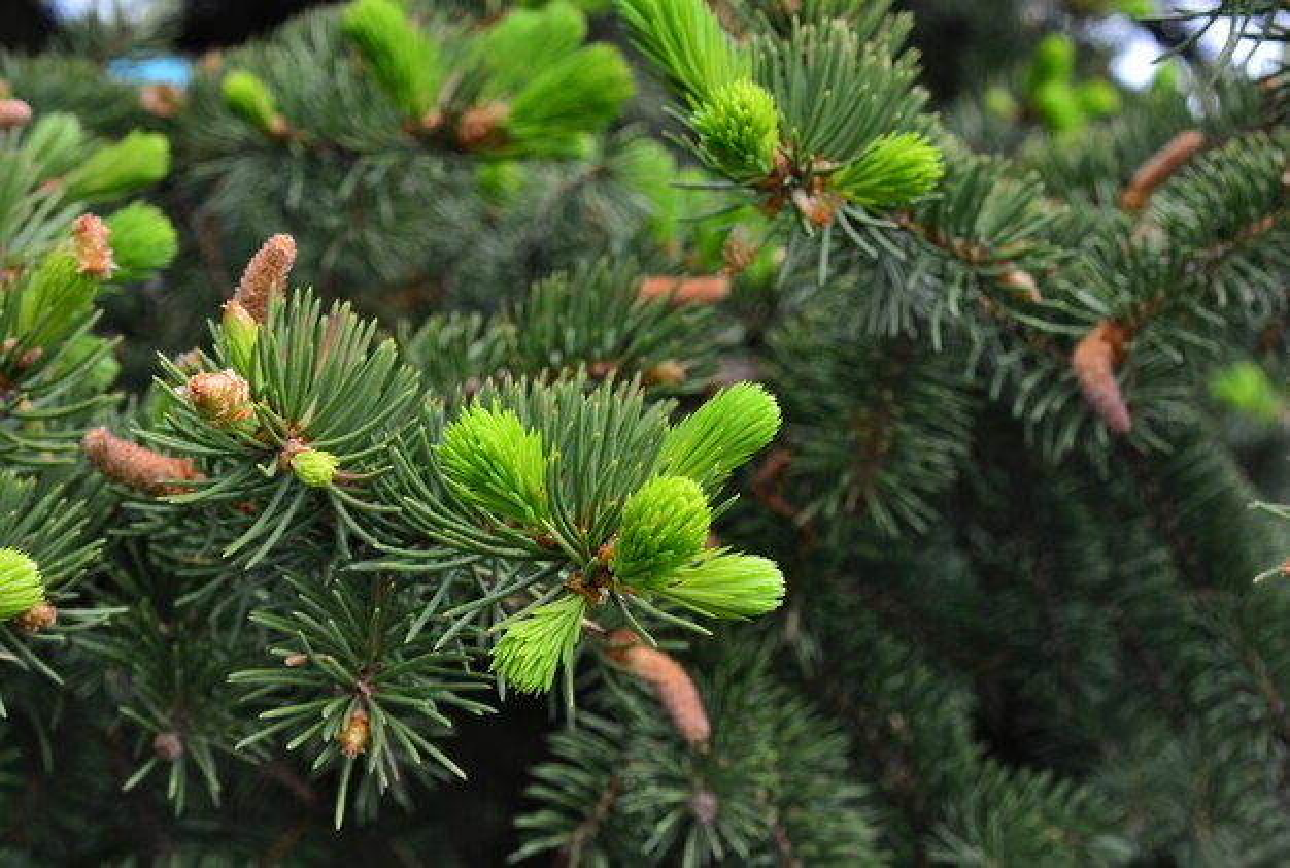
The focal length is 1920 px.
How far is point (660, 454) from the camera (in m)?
0.38
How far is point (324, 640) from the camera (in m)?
0.40
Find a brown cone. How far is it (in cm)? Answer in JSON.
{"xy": [134, 464], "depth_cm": 40.8}
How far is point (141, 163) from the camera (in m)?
0.51
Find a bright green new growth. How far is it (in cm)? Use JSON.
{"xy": [728, 586], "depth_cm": 36.7}
